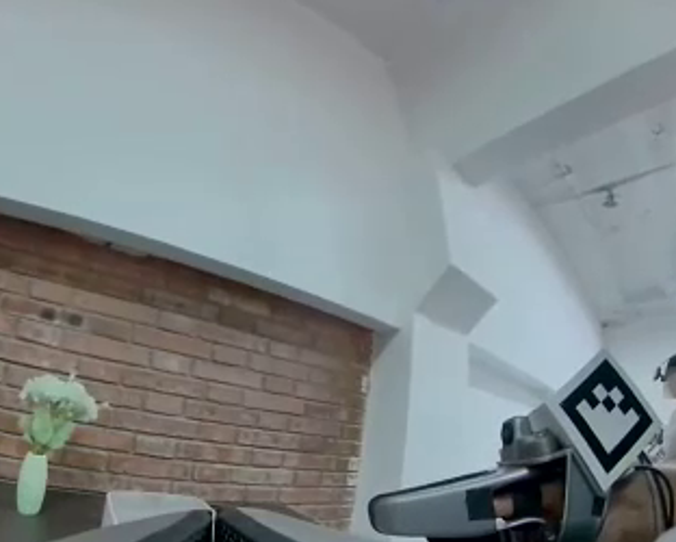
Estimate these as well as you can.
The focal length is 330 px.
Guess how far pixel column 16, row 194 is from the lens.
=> Estimated at 52.9 cm.
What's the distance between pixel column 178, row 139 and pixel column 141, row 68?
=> ~31.2 cm
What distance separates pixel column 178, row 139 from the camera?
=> 88.2 cm from the camera.
